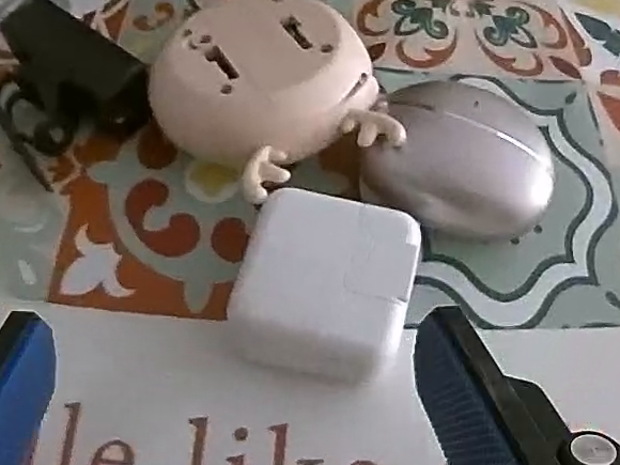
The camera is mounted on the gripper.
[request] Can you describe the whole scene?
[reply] A white block with rounded edges sits between two blue and black gripper fingers, with a round beige-pink item with antler-like prongs, a shiny silvery-pink rounded object and a black item with a cable behind it. They rest on a surface with a colourful tile-like pattern in orange, green and white. Part of some printed lettering is visible on a white area at the bottom.
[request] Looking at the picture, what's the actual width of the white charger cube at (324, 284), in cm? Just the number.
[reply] 4.3
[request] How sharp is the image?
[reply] It is somewhat soft and grainy, with fine details blurred.
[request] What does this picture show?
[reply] A few small objects, including a white charger-like block, a round pinkish-beige item and a shiny rounded silvery-pink item, sit on a patterned surface in front of a gripper.
